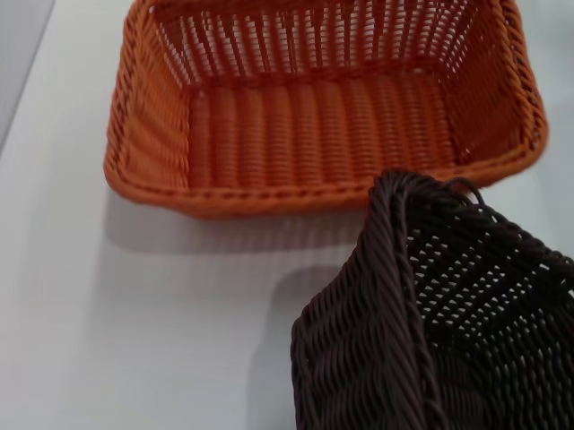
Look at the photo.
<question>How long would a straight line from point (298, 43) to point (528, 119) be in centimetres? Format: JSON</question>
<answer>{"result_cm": 24.0}</answer>
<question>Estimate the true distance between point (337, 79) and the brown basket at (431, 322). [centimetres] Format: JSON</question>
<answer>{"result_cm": 27.6}</answer>
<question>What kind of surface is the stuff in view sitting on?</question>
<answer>A plain white surface</answer>
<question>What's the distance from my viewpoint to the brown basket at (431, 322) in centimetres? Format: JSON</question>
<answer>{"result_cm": 41.4}</answer>
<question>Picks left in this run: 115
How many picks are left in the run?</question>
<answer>There are 115 picks left in this run.</answer>
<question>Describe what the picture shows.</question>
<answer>An empty orange woven basket sits on a white surface, with a dark brown woven basket in front of it at the lower right.</answer>
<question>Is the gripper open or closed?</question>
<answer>Can't tell, no gripper clearly visible</answer>
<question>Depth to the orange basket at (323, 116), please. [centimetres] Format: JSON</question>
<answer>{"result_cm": 54.6}</answer>
